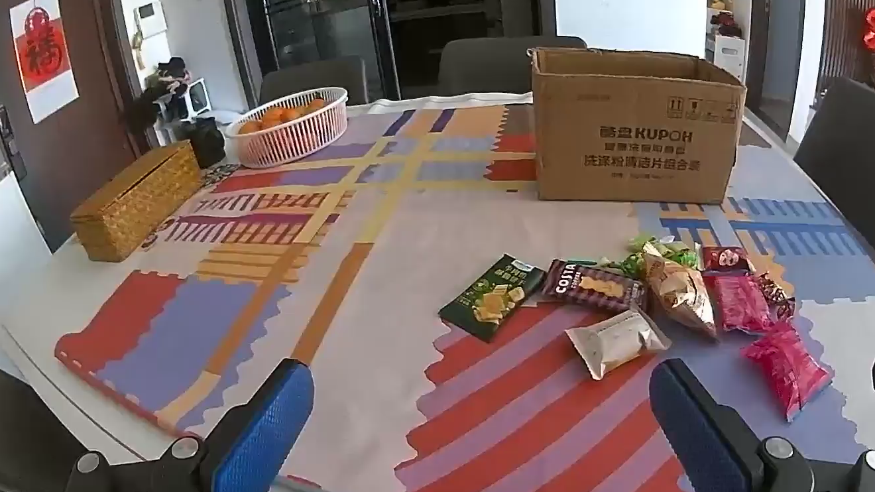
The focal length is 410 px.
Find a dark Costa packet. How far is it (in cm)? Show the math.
Position in the image: (569, 282)
Endpoints: (545, 278), (643, 295)
Size in pixels = sqrt((643 - 545)**2 + (295 - 278)**2) = 99 px
Physical size ~ 8.4 cm
Distance = focal length * physical size / size in pixels = 410 * 8.4 / 99 = 34.8 cm
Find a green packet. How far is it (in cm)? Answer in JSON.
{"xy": [498, 291], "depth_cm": 33.8}
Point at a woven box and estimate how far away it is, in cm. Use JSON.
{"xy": [167, 189], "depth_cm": 55.5}
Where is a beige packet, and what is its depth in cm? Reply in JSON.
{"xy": [605, 345], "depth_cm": 26.7}
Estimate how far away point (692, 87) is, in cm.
34.8
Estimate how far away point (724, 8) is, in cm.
288.9
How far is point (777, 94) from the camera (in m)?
2.647
